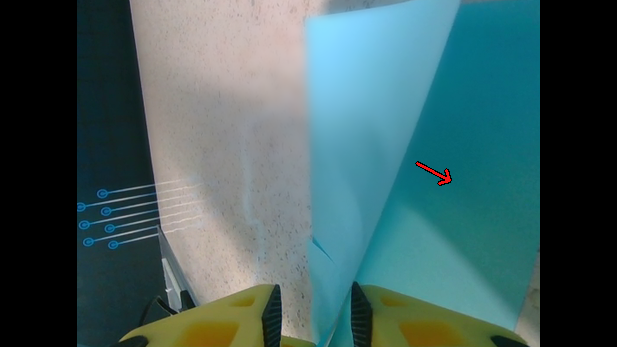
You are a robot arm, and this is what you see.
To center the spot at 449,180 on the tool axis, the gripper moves 4.0 centimetres right and 2.6 centimetres up.
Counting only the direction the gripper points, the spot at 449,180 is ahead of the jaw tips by 2.2 centimetres.
